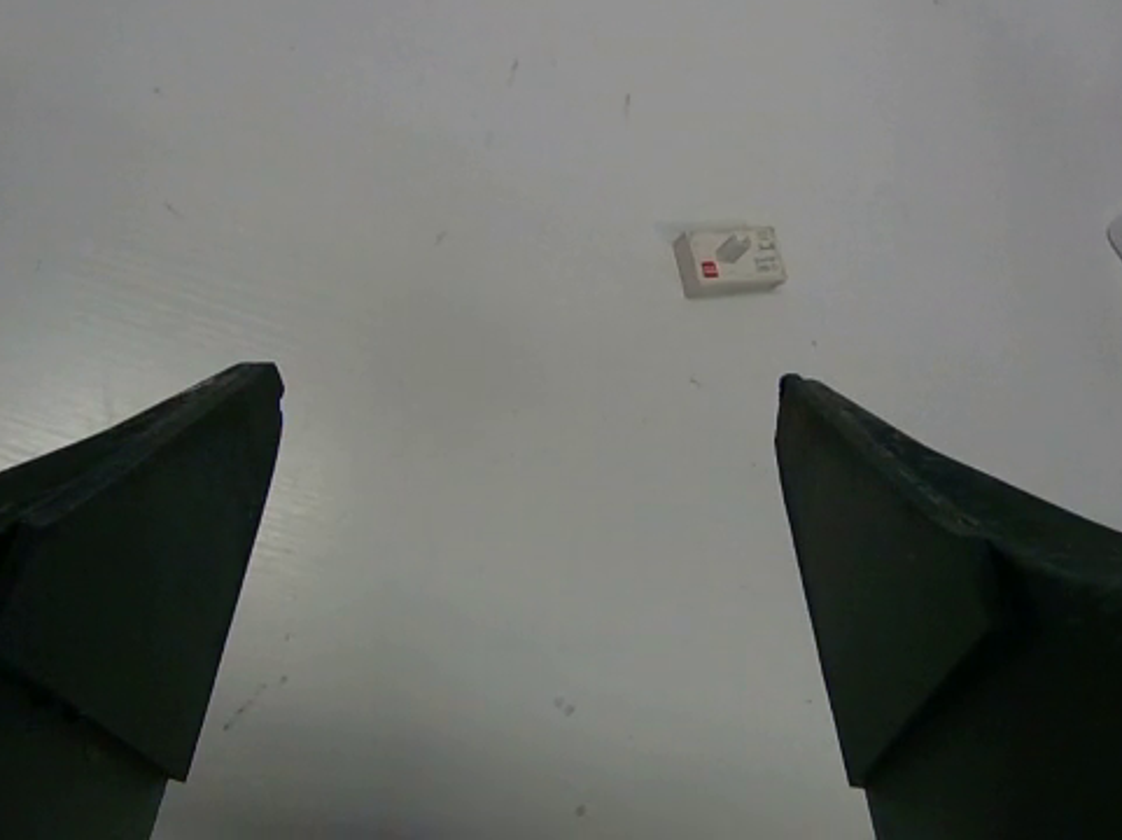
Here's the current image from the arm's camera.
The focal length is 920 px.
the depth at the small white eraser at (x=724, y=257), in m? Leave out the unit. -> 0.462
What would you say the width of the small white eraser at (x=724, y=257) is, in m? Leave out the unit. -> 0.034
